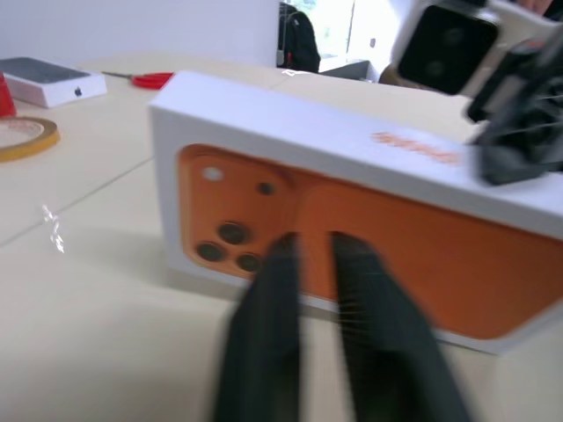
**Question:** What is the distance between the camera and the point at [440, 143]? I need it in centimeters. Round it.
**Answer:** 13 cm

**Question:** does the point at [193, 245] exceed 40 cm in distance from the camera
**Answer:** no

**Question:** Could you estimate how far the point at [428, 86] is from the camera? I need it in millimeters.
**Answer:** 199 mm

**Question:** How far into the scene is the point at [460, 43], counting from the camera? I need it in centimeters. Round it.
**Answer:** 18 cm

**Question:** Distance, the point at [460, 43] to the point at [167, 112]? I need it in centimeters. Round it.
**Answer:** 16 cm

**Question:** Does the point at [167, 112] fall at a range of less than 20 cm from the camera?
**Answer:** yes

